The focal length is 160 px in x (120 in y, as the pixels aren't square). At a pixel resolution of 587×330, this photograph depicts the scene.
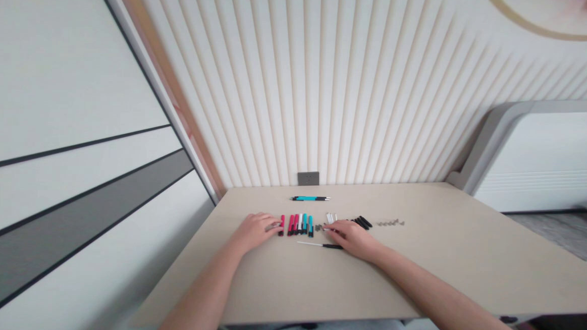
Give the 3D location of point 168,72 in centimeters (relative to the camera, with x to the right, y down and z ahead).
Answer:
(-32.3, -32.0, 41.8)

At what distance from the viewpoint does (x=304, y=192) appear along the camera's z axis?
0.636 m

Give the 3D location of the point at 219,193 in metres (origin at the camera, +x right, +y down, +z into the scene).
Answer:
(-0.320, 0.165, 0.726)

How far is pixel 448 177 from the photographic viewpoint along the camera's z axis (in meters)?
0.662

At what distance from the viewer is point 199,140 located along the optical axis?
0.564m

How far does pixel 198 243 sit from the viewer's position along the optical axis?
46.1 centimetres

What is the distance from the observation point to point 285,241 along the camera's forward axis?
1.409 ft

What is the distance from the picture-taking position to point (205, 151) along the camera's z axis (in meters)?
0.595

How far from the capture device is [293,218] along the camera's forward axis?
50.5 centimetres

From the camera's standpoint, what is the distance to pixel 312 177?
66.5cm

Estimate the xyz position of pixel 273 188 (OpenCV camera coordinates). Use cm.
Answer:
(-8.3, 13.3, 69.9)

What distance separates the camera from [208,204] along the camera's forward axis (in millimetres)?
690

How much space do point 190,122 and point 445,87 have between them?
2.601 ft

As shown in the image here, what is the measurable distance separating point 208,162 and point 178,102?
0.901 feet

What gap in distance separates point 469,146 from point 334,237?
2.256 feet

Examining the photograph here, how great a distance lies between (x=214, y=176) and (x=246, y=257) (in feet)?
1.352
